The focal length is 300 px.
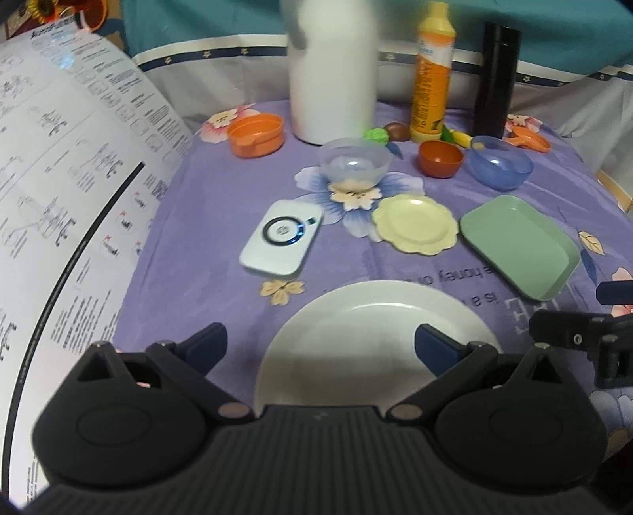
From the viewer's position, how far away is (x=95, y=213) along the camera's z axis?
29.7 centimetres

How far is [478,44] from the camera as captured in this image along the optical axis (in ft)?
1.22

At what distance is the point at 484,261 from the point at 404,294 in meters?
0.11

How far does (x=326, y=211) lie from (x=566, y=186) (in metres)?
0.43

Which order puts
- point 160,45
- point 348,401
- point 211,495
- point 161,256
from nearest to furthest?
point 211,495 → point 348,401 → point 161,256 → point 160,45

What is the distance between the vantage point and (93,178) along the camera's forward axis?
306 millimetres

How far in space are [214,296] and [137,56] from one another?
0.58 metres

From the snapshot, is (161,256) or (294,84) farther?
(294,84)

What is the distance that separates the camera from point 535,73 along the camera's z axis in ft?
1.21

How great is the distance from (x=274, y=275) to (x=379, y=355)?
0.12 metres

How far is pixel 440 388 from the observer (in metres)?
0.07

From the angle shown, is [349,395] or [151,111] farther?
[151,111]

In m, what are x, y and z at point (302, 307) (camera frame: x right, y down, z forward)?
(-0.015, 0.046, 0.253)

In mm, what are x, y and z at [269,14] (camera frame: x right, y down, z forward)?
(-93, -443, 406)

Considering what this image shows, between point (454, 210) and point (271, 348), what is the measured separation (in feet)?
0.87

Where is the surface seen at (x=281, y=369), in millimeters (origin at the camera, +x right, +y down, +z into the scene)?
(-27, 83, 200)

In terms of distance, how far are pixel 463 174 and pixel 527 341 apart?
26.0 centimetres

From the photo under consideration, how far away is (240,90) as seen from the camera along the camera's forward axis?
0.52m

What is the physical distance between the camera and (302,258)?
0.27 metres

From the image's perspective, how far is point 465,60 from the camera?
411 mm

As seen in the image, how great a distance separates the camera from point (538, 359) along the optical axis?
7.2 cm

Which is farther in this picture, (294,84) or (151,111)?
(151,111)

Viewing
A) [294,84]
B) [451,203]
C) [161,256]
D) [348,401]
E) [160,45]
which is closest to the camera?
[348,401]
